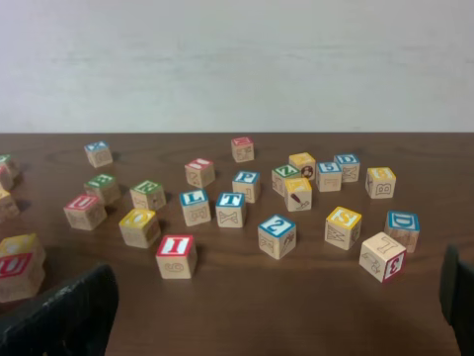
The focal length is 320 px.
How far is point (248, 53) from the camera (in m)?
0.556
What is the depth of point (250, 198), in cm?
42.1
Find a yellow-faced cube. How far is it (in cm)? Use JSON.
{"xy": [342, 233], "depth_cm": 34.1}
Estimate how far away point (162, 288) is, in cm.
30.9
